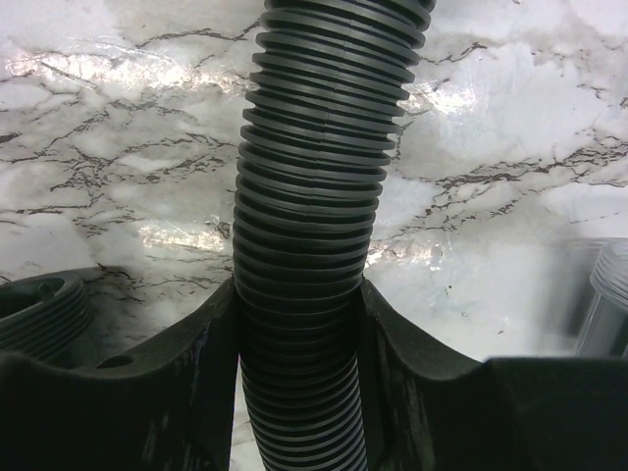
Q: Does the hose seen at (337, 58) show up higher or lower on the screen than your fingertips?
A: Higher.
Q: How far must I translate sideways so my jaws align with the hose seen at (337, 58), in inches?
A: 0.4 in right.
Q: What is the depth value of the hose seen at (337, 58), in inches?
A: 3.8 in.
